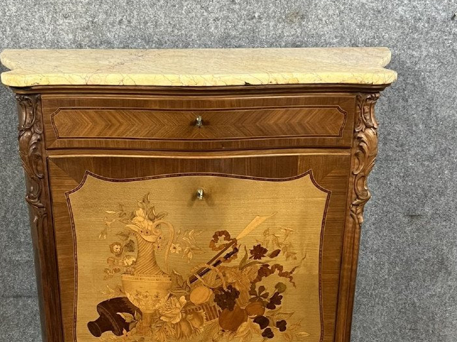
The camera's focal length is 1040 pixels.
Input: The top drawer — real length, in m? Answer in JSON.
Output: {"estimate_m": 0.61}
Input: Determine whether the beige marble top or the carved foliage ornament @ x=362, y=151 is larger by longest dimension. Answer in JSON.
Output: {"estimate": "beige marble top"}
Input: Estimate the real-world distance between the beige marble top @ x=195, y=65 and the carved foliage ornament @ x=362, y=151. (in m) Answer in JSON.
Output: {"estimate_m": 0.38}
